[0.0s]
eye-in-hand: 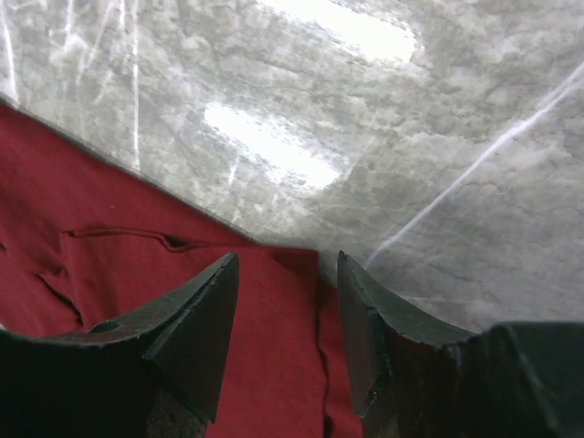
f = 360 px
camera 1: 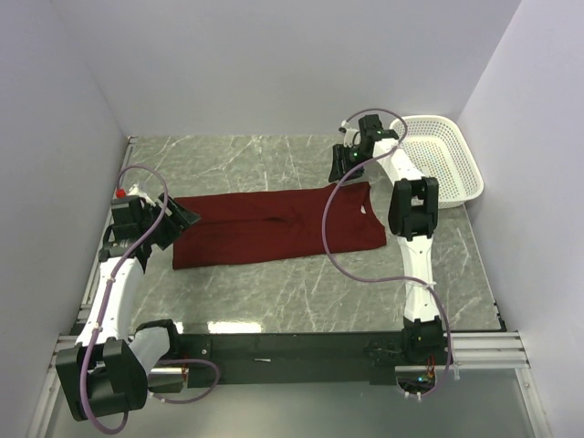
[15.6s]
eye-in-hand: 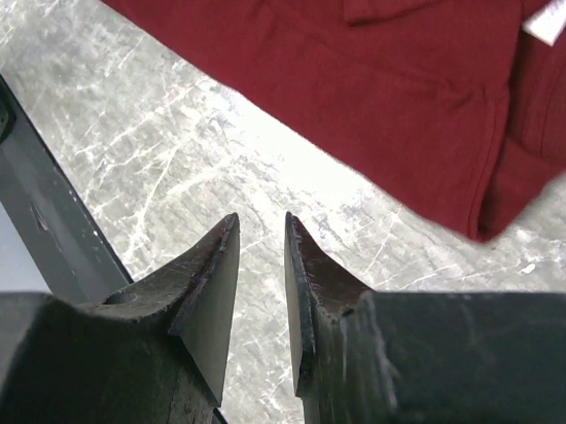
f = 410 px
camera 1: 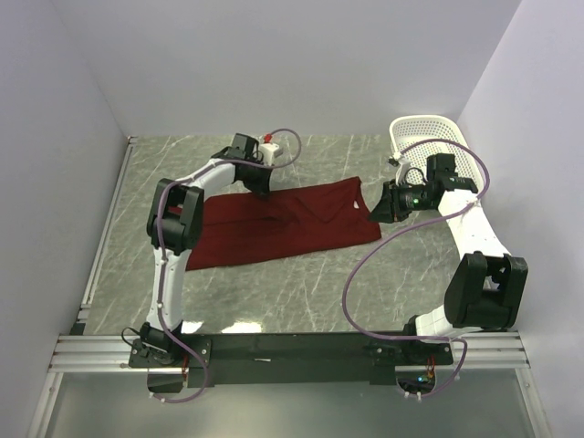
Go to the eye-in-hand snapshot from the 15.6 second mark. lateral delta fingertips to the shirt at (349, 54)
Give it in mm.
56 mm right
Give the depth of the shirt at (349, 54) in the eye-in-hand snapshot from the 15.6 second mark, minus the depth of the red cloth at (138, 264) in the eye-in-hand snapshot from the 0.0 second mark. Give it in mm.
71 mm
